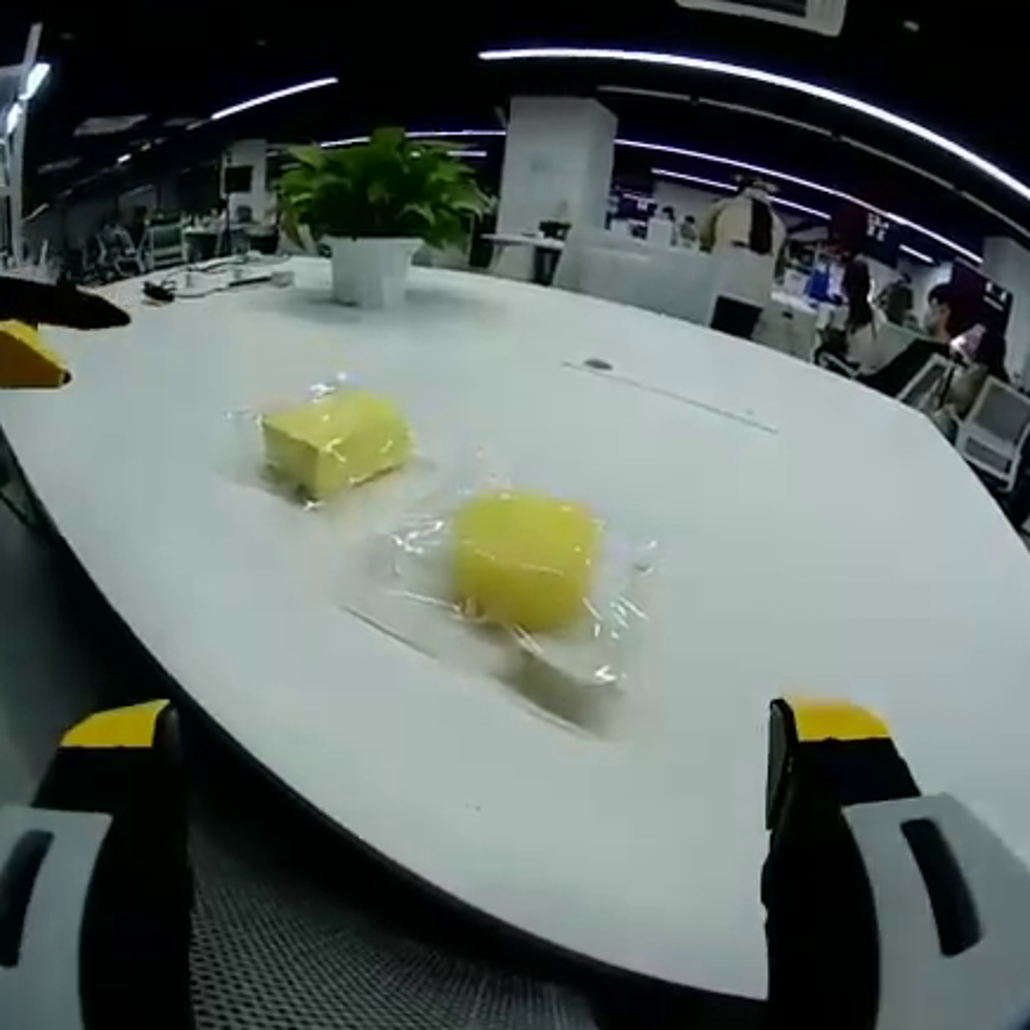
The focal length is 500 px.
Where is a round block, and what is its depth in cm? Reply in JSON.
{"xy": [525, 553], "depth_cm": 24.1}
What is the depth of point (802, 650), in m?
0.236
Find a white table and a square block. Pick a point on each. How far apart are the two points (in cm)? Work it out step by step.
White table: at (828, 546), depth ≈ 32.5 cm
Square block: at (331, 440), depth ≈ 31.3 cm
Gap in the image plane ≈ 38.4 cm
Depth gap = 32.5 - 31.3 = 1.2 cm
Distance = √(gap in the image plane² + depth gap²) = √(38.4² + 1.2²) = 38.4 cm
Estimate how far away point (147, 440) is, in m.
0.374
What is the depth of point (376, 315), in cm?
76.2
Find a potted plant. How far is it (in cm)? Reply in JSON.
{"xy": [376, 204], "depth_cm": 70.0}
